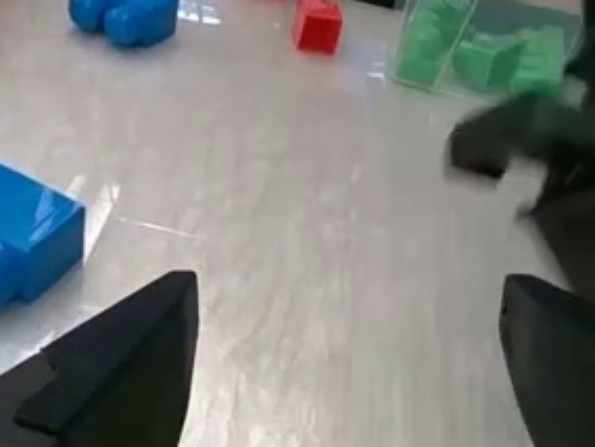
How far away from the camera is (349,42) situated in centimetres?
57.7

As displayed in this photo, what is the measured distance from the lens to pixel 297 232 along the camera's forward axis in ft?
1.202

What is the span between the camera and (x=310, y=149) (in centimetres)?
43.4

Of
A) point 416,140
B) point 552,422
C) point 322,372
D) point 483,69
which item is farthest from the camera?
point 483,69

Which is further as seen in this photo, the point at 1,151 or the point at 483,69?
the point at 483,69

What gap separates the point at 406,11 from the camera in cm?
50.3

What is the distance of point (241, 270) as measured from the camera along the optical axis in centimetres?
33.5

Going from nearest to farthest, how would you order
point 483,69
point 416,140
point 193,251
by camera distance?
point 193,251, point 416,140, point 483,69

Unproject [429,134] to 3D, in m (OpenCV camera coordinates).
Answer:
(0.093, -0.064, 0.483)

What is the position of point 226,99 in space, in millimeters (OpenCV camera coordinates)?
(-49, -85, 458)

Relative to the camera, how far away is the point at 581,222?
0.265m

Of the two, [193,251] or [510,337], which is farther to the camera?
[193,251]

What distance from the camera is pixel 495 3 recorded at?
0.486 metres

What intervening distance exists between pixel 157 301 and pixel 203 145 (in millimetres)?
326

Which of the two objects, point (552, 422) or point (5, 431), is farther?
point (552, 422)

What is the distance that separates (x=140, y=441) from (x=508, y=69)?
49.6 centimetres

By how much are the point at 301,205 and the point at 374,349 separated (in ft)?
0.344

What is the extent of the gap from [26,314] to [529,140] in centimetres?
21.3

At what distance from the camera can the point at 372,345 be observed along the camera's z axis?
0.317 meters

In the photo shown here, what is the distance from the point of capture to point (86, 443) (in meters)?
0.064

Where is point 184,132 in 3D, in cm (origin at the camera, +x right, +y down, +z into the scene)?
(-7.1, -5.7, 41.8)

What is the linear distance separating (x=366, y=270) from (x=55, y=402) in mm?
298

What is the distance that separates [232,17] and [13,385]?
1.742ft
